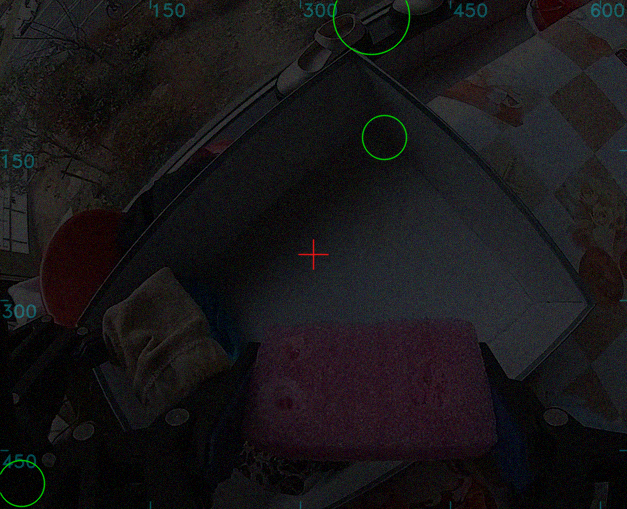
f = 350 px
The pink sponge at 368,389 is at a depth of 0.091 metres.
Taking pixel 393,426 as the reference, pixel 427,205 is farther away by 0.173 metres.
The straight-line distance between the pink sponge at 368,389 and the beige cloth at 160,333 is 0.119 metres.
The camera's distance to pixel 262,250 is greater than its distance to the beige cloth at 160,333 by 0.127 metres.
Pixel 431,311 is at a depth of 0.244 metres.
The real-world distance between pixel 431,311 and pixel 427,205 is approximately 0.081 metres.
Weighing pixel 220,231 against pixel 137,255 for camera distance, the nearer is pixel 137,255.
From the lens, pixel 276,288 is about 0.283 metres away.
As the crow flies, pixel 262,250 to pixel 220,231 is 0.039 metres.
